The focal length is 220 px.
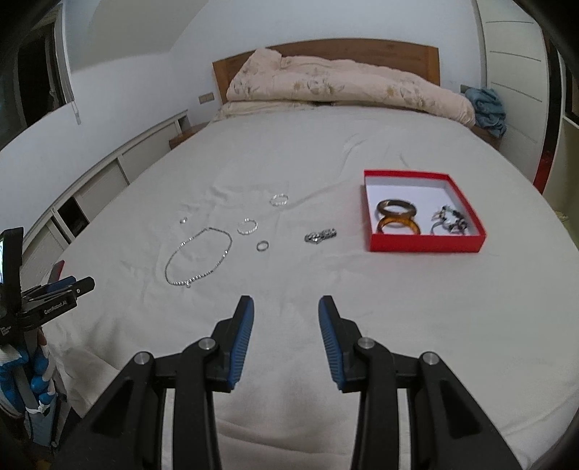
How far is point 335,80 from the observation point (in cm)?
103.3

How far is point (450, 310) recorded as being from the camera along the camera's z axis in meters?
0.223

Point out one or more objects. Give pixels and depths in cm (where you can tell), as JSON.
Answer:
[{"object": "red box", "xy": [427, 243], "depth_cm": 28.2}, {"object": "small ring", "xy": [262, 246]}, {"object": "folded quilt", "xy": [344, 87], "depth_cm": 102.6}, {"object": "beaded bracelet", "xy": [451, 221]}, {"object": "tiny ring", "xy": [184, 219]}]

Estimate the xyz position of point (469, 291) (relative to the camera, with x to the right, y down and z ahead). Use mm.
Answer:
(261, 68, 232)

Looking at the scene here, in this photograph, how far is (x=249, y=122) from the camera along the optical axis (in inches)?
43.99

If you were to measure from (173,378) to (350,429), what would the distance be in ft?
0.645

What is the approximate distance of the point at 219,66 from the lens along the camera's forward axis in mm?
1378

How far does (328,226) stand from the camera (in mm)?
375

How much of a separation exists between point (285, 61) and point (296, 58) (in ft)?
0.301

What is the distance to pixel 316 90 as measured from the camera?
3.582ft

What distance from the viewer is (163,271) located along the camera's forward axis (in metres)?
0.360

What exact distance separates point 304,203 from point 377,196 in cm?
15.0

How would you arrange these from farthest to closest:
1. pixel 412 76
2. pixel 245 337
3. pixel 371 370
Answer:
pixel 412 76 > pixel 245 337 > pixel 371 370

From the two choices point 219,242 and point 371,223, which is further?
point 219,242

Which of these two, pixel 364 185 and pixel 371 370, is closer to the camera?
pixel 371 370

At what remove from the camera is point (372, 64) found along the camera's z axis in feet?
3.758

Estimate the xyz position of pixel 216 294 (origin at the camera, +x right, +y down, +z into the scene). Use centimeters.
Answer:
(-10.3, 7.5, 30.8)

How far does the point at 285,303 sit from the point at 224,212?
26.4 centimetres
